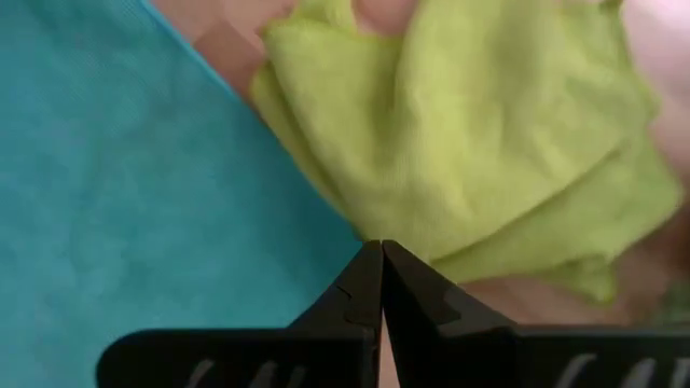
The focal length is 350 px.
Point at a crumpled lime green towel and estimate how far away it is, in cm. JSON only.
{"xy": [485, 140], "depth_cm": 17.5}
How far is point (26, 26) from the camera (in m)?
0.20
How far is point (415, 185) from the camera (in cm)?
15.4
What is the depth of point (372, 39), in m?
0.20
